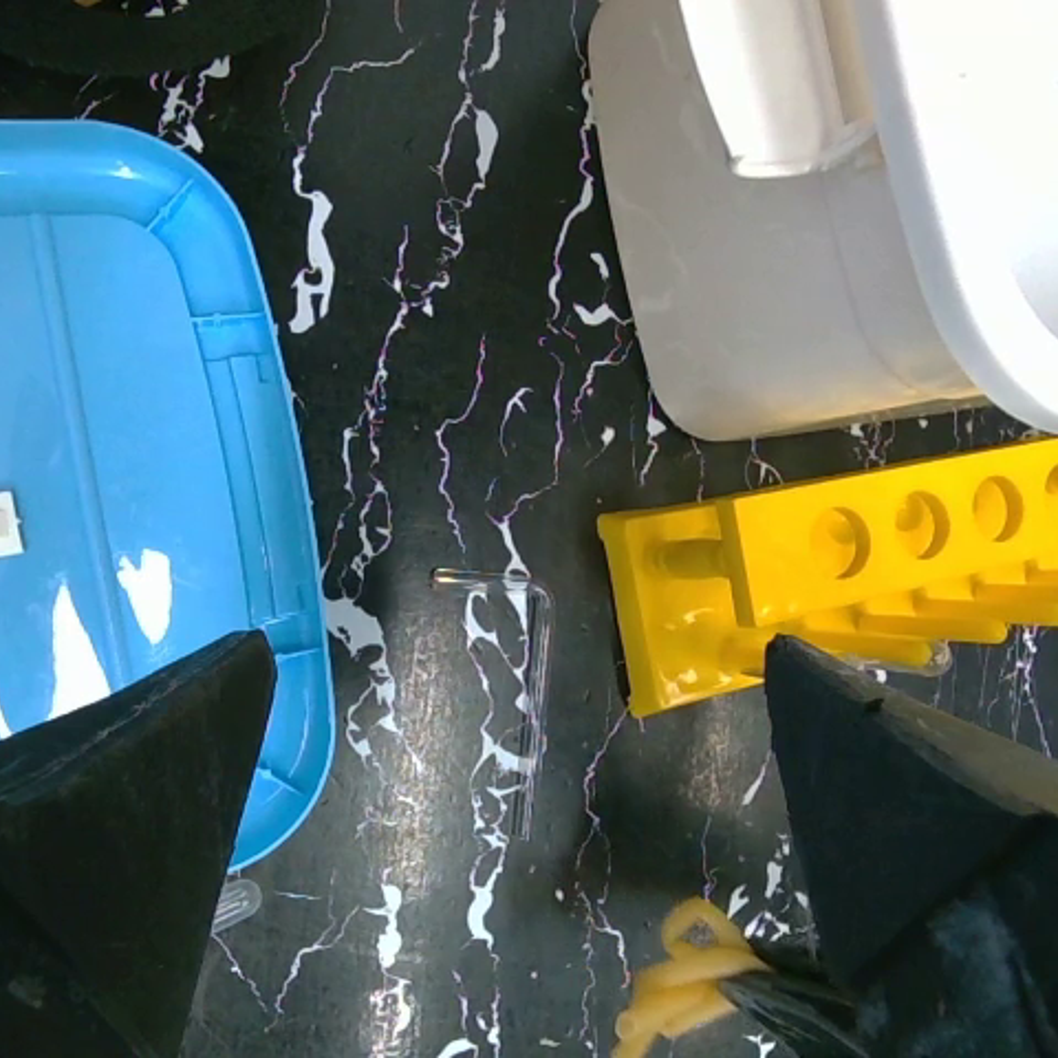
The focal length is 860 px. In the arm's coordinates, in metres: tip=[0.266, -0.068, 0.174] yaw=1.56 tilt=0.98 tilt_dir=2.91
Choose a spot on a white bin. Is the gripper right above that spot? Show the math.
White bin: at (964, 265)
Spot straight below the gripper: (370, 625)
Gap right in the image ≈ 0.088 m
Gap up in the image ≈ 0.075 m
Image right, in the arm's axes = (cos(yaw), sin(yaw)) = (cos(1.56), sin(1.56)) = (0.011, 1.000)
Image up, in the arm's axes = (-sin(yaw), cos(yaw)) = (-1.000, 0.011)
Move = gap right × image right + gap up × image up = 0.088 × (0.011, 1.000) + 0.075 × (-1.000, 0.011) = (-0.074, 0.089) m
Goal = tip + move = (0.266, -0.068) + (-0.074, 0.089) = (0.192, 0.021) m
Distance to move = √((-0.074)² + 0.089²) = 0.116 m
Lined up (within 0.02 m)? 0.116 ≥ 0.02, so no
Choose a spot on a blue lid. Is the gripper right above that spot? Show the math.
Blue lid: at (47, 351)
Spot straight below the gripper: (370, 625)
Gap right in the image ≈ -0.105 m
Gap up in the image ≈ 0.086 m
Image right, in the arm's axes = (cos(yaw), sin(yaw)) = (cos(1.56), sin(1.56)) = (0.011, 1.000)
Image up, in the arm's axes = (-sin(yaw), cos(yaw)) = (-1.000, 0.011)
Move = gap right × image right + gap up × image up = -0.105 × (0.011, 1.000) + 0.086 × (-1.000, 0.011) = (-0.087, -0.104) m
Goal = tip + move = (0.266, -0.068) + (-0.087, -0.104) = (0.179, -0.172) m
Distance to move = √((-0.087)² + (-0.104)²) = 0.136 m
Lined up (within 0.02 m)? 0.136 ≥ 0.02, so no
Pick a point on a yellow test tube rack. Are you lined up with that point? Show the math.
Yellow test tube rack: at (889, 563)
Spot straight below the gripper: (370, 625)
Gap right in the image ≈ 0.146 m
Gap up in the image ≈ 0.022 m
Image right, in the arm's axes = (cos(yaw), sin(yaw)) = (cos(1.56), sin(1.56)) = (0.011, 1.000)
Image up, in the arm's axes = (-sin(yaw), cos(yaw)) = (-1.000, 0.011)
Move = gap right × image right + gap up × image up = 0.146 × (0.011, 1.000) + 0.022 × (-1.000, 0.011) = (-0.020, 0.146) m
Goal = tip + move = (0.266, -0.068) + (-0.020, 0.146) = (0.246, 0.078) m
Distance to move = √((-0.020)² + 0.146²) = 0.147 m
Lined up (within 0.02 m)? 0.147 ≥ 0.02, so no
